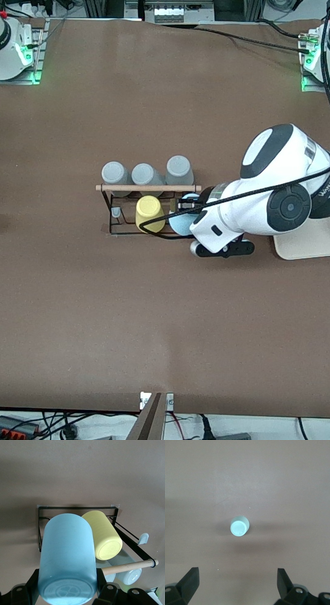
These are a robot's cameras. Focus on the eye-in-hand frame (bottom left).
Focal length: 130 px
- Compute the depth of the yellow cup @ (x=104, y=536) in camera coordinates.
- 22.5 cm from the camera.
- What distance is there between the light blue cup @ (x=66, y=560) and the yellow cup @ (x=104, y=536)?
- They're about 11.7 cm apart.
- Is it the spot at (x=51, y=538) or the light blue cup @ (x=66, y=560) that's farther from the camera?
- Probably the spot at (x=51, y=538).
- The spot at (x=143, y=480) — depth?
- Depth: 40.7 cm.
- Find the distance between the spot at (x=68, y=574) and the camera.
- That's 11.1 cm.
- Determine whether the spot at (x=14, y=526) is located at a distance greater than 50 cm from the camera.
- no
